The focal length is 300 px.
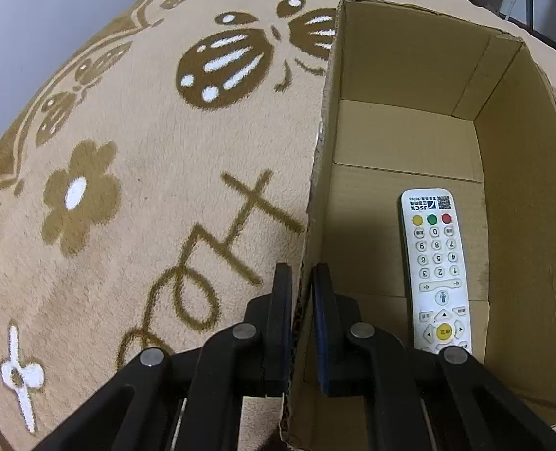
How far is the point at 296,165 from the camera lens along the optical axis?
232mm

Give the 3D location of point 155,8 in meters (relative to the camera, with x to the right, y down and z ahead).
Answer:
(-0.215, -0.353, 0.373)

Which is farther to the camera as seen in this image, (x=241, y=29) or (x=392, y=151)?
(x=241, y=29)

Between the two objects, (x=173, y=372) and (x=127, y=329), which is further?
(x=127, y=329)

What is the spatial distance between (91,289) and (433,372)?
250 millimetres

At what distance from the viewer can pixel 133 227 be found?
0.230 metres

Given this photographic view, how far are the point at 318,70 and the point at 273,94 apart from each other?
0.174 ft

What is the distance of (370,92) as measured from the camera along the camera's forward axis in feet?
0.750

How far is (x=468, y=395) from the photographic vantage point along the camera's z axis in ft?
0.170

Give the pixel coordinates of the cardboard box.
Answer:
(535, 218)

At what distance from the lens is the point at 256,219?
222 mm

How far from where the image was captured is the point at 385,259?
19.9cm

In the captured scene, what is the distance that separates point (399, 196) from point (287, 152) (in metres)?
0.095

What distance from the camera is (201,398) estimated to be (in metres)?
0.058

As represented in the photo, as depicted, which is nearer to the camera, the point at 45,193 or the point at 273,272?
the point at 273,272

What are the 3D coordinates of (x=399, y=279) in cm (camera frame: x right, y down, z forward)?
(8.3, 3.8, 19.3)

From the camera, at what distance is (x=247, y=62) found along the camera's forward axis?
0.903 ft

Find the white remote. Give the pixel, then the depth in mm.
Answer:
(436, 267), 176 mm

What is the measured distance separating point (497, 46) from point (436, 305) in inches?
7.36
